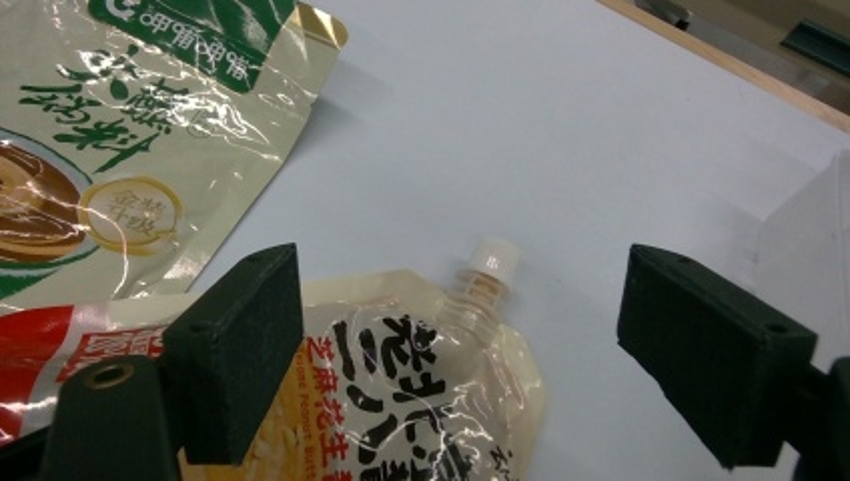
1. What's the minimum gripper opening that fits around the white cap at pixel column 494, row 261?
18 millimetres
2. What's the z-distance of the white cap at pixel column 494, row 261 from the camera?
182 millimetres
